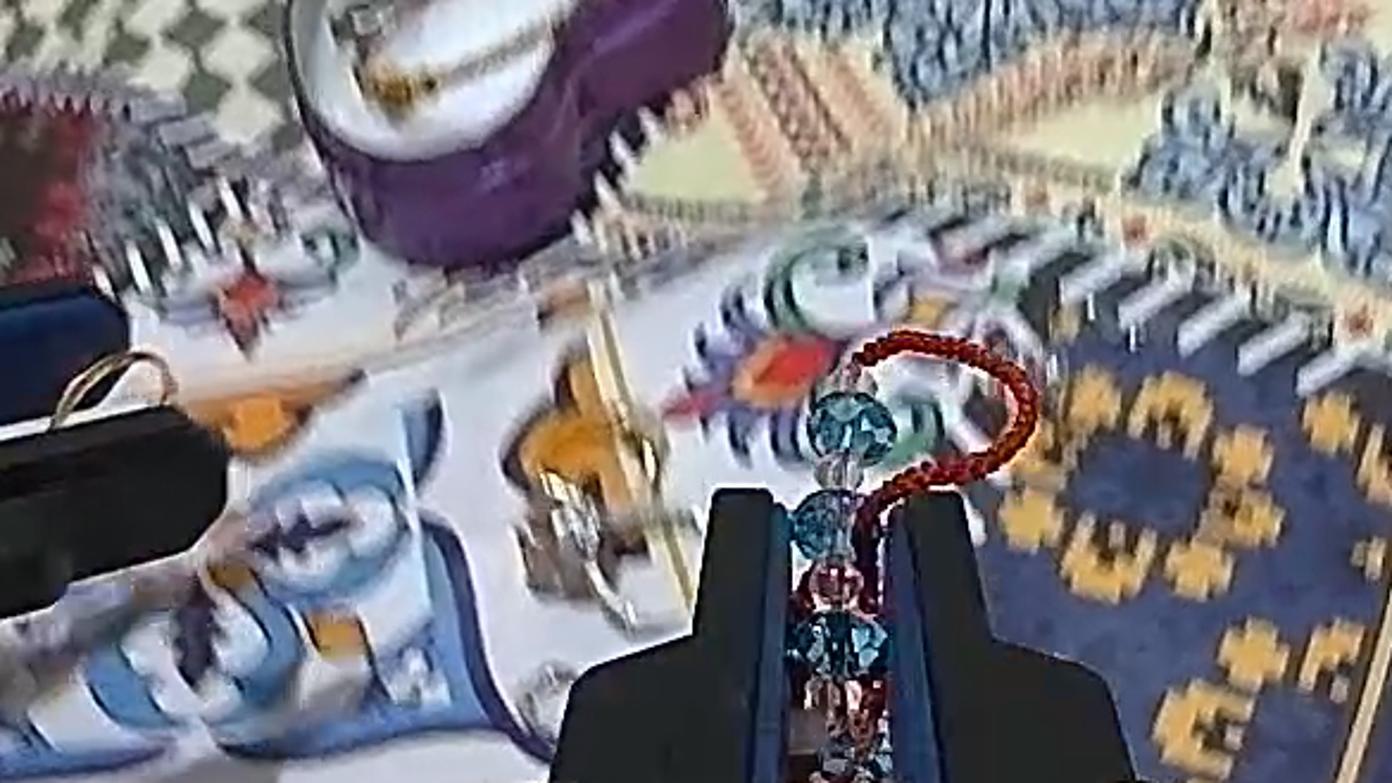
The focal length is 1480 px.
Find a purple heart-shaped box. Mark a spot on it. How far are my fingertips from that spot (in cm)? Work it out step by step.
Where the fingertips would meet: pixel (817, 585), depth ≈ 12.9 cm
Purple heart-shaped box: pixel (477, 179), depth ≈ 28.6 cm
Forward = object depth - fingertip depth = 28.6 - 12.9 = 15.7 cm
Right of the fingertips ≈ -6.6 cm
Down from the fingertips ≈ -3.6 cm
Straight-line distance = √(forward² + right² + down²) = √(15.7² + (-6.6)² + (-3.6)²) = 17.4 cm
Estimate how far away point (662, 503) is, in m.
0.21
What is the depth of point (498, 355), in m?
0.24
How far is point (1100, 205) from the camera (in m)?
0.24
